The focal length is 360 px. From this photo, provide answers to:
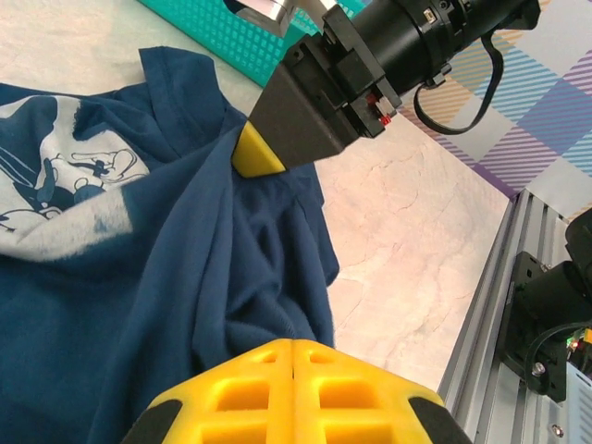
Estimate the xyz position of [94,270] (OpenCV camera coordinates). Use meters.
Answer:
(-0.114, 0.027, 0.210)

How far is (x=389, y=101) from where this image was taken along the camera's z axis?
0.191 meters

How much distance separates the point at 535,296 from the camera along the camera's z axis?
381 mm

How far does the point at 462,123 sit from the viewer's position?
65.3 cm

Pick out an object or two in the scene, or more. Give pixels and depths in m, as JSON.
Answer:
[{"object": "navy cloth", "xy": [186, 278], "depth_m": 0.162}]

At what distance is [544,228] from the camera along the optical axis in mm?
563

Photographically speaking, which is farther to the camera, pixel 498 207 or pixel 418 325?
pixel 498 207

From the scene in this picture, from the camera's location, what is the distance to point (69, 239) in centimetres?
20.4

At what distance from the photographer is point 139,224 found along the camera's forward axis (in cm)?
21.3

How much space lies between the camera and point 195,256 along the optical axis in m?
0.164

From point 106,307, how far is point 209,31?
0.402 meters

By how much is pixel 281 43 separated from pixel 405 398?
1.448ft

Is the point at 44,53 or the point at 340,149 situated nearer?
the point at 340,149

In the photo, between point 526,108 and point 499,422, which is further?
point 526,108

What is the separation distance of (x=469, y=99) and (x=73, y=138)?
61.5 cm

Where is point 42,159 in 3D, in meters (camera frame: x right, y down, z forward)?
(-0.172, -0.044, 0.249)

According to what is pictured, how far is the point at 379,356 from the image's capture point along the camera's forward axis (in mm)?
290

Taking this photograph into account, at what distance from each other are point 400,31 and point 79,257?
0.723ft
